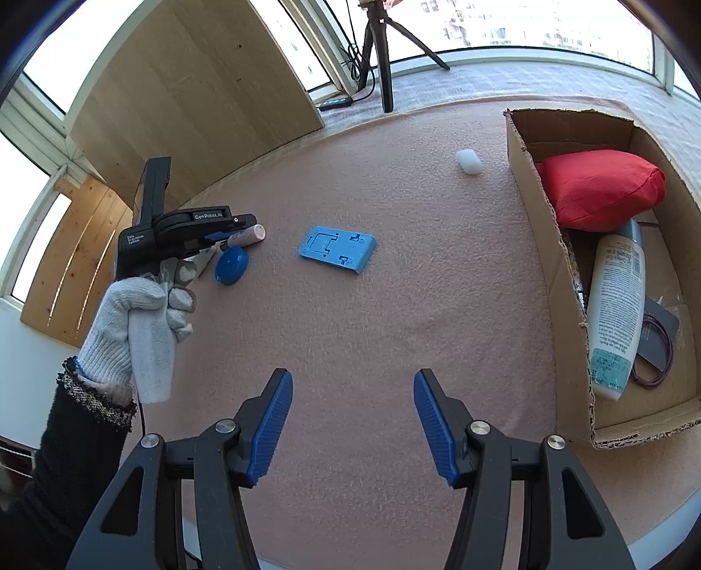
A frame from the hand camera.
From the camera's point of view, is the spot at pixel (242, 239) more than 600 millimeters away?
no
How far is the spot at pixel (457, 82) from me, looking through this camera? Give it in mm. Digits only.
304
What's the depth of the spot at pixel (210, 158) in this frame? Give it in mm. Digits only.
413
